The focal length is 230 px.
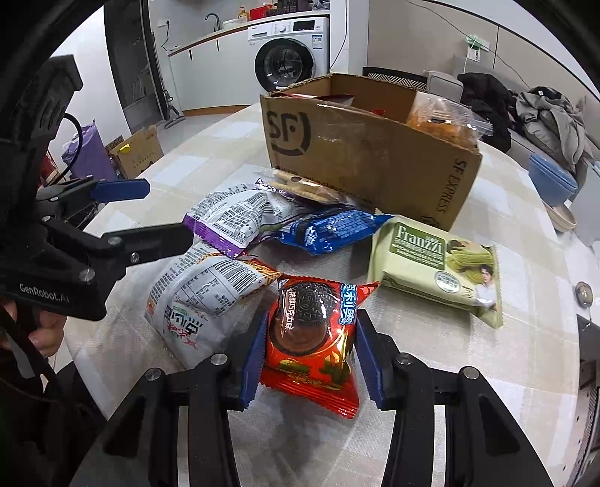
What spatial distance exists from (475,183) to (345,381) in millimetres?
372

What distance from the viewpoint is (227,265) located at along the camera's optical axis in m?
0.15

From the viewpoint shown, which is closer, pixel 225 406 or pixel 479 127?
pixel 225 406

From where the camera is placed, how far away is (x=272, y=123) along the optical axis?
0.21 meters

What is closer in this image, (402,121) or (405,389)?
(405,389)

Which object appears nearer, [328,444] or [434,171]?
[328,444]

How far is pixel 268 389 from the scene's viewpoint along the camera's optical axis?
0.14 meters

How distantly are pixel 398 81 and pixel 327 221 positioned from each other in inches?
92.77

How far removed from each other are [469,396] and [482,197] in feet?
1.10

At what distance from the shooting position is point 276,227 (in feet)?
0.65

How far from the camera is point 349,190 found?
0.747 ft

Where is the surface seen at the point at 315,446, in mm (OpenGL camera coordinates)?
(4, -126, -117)

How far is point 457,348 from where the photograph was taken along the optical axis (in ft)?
0.49

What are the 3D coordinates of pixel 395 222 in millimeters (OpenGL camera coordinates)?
(74, 32, -186)

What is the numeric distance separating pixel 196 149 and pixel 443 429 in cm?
54.5

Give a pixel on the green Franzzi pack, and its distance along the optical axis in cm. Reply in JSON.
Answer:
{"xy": [435, 266], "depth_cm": 16.0}

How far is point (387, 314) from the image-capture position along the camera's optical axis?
0.565 ft

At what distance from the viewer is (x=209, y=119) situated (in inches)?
83.08
